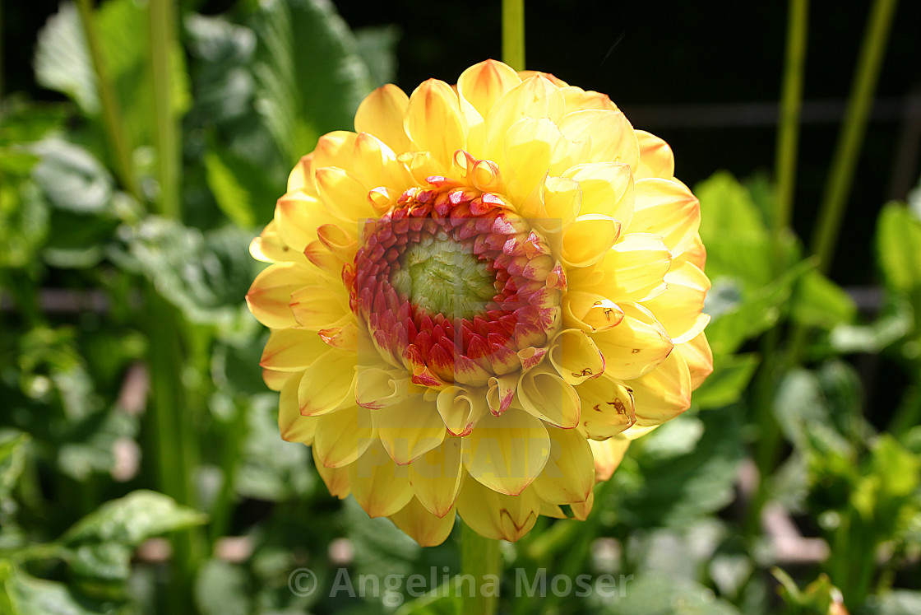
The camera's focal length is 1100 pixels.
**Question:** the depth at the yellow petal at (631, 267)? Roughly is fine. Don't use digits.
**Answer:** twenty-three centimetres

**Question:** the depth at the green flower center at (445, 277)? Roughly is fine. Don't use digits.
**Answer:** twenty-five centimetres

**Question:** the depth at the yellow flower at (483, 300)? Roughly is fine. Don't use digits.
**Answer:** twenty-four centimetres

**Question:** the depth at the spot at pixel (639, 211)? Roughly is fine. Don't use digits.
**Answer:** twenty-four centimetres

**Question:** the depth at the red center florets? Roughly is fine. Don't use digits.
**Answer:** twenty-four centimetres

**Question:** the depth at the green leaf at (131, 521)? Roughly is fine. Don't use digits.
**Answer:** thirty-two centimetres

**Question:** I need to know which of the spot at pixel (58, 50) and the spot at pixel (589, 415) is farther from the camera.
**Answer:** the spot at pixel (58, 50)

